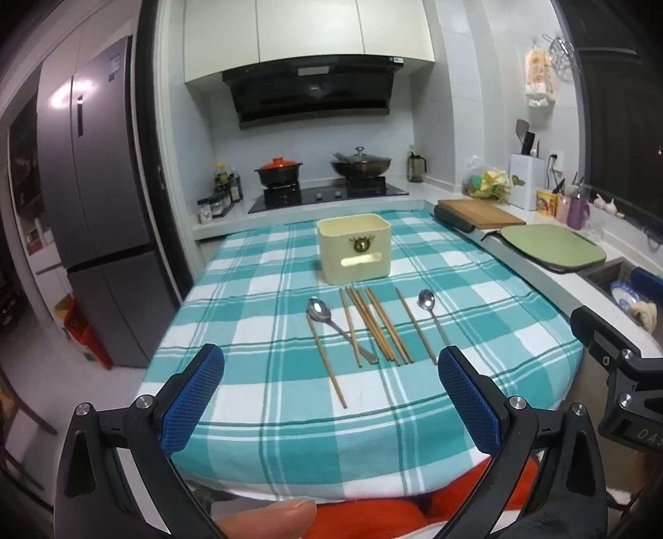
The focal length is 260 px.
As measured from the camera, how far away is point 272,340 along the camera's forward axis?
45.1cm

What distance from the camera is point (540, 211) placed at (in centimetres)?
81.3

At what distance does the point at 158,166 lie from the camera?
0.771 m

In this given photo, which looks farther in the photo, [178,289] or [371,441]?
[178,289]

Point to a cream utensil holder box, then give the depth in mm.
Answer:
[354, 248], 560 mm

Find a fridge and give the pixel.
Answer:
(95, 199)

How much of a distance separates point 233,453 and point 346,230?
0.564 m

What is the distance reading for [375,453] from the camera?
0.853 ft

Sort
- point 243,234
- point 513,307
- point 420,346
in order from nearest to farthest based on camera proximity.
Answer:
point 420,346, point 513,307, point 243,234

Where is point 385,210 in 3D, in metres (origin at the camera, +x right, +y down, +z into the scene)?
(0.242, -0.275, 1.055)

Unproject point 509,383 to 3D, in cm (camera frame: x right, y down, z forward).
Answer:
(27.3, 16.4, 29.0)

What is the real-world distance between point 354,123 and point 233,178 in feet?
2.635

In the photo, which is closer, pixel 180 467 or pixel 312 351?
pixel 180 467

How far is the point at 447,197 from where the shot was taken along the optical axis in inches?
42.03

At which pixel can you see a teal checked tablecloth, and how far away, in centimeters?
[257,299], 57.5 centimeters

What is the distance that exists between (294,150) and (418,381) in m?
1.453

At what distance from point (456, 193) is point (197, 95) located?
147.3cm

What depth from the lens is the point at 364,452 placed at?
261 mm

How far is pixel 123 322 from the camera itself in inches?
43.43

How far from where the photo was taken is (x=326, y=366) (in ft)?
1.256
